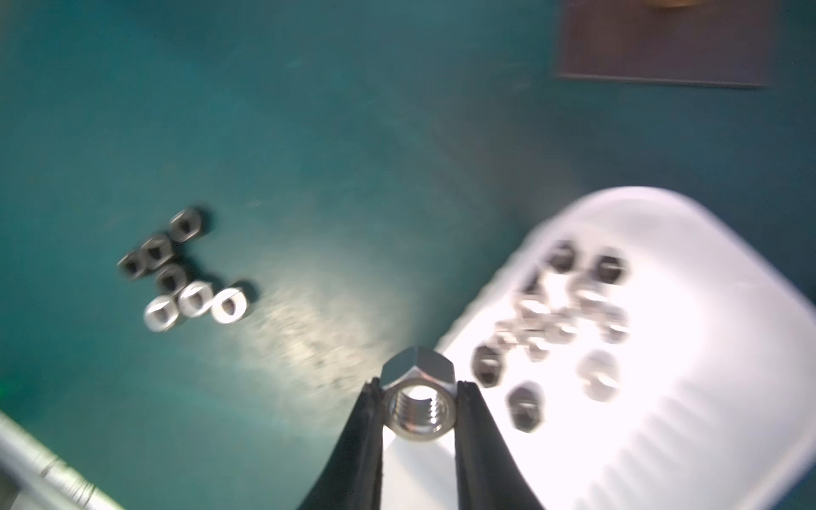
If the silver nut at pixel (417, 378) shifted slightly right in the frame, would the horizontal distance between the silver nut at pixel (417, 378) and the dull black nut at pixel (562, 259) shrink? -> yes
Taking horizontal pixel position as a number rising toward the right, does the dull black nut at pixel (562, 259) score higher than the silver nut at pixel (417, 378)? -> yes
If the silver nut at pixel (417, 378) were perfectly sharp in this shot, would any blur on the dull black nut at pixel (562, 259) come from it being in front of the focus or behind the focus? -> behind the focus
